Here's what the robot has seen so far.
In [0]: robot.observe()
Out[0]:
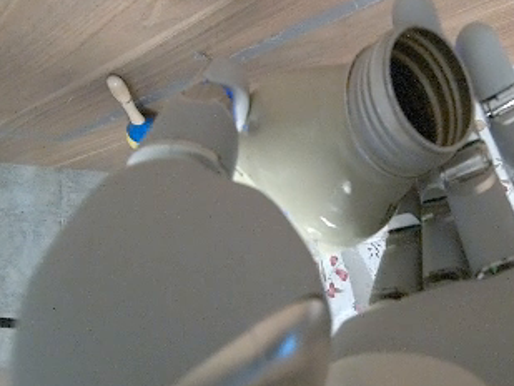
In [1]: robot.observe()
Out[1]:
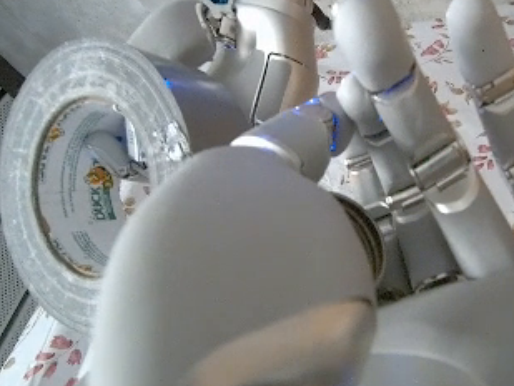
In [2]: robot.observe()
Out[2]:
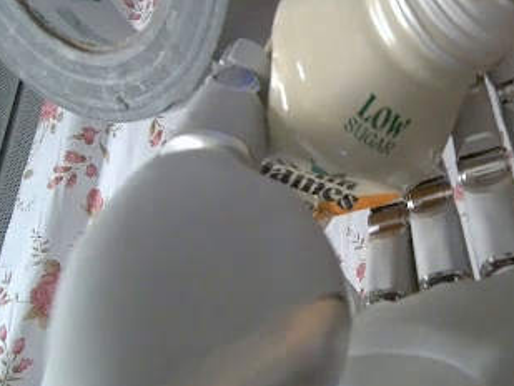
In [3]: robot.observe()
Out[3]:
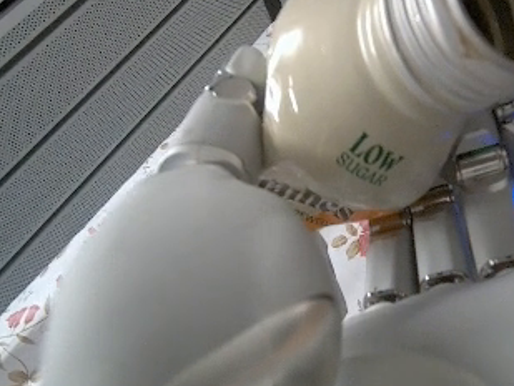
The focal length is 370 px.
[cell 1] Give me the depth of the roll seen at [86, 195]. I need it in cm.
22.4 cm

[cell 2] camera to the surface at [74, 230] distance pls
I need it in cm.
65.6 cm

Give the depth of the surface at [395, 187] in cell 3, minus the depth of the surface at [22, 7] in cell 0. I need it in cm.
-27.1 cm

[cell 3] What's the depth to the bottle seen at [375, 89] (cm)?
8.2 cm

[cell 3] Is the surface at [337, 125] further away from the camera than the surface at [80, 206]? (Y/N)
N

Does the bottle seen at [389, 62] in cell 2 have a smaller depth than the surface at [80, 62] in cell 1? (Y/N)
Y

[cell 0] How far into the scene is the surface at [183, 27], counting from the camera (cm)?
38.7 cm

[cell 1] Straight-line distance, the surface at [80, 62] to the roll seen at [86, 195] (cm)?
6.8 cm

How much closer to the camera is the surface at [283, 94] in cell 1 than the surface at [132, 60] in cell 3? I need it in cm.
111.7 cm

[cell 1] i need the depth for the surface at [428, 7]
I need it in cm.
84.1 cm

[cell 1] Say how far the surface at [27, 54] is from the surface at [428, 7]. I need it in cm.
122.1 cm

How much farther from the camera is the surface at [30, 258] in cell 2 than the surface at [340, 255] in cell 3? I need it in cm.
12.6 cm

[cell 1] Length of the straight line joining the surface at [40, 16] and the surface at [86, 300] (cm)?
126.5 cm

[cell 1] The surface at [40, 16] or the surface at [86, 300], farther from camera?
the surface at [40, 16]

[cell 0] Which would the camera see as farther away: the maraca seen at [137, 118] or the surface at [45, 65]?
the maraca seen at [137, 118]

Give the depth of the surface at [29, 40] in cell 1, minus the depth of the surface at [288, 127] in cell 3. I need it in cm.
123.2 cm

